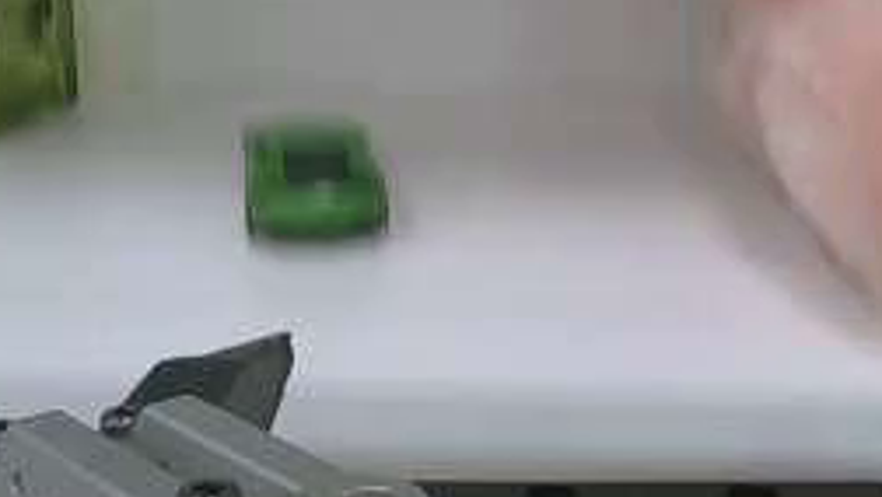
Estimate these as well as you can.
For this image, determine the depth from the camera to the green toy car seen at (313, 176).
38.0 cm
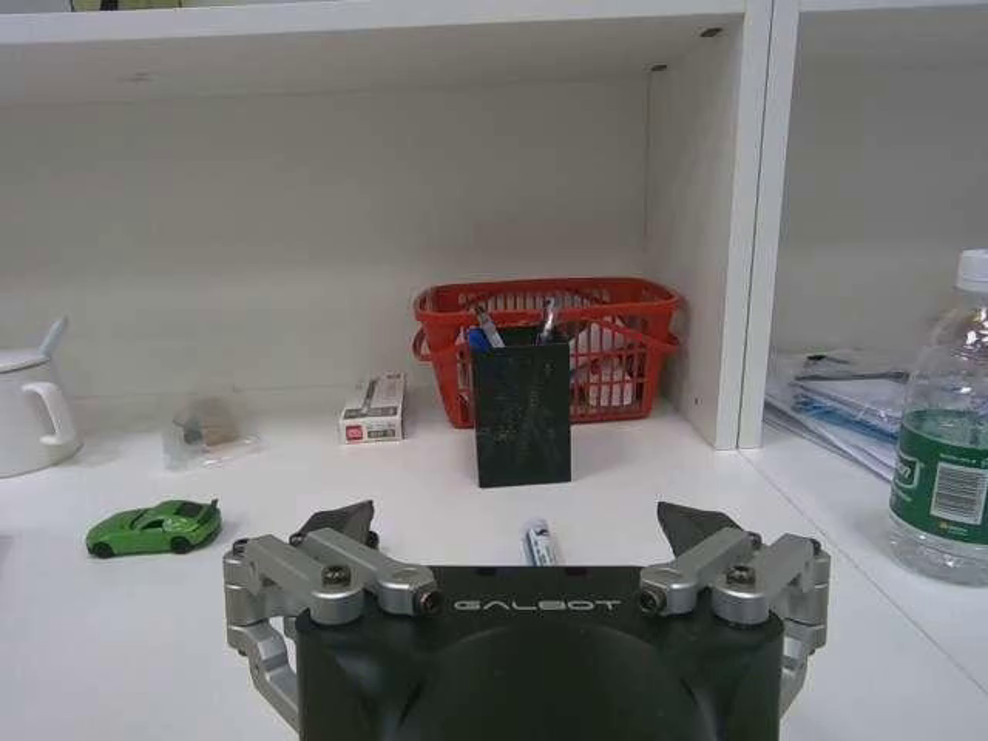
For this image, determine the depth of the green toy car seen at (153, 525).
39.1 cm
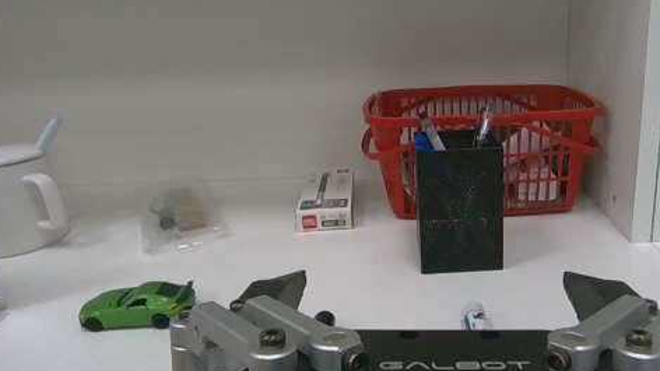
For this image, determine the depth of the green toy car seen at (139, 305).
40.4 cm
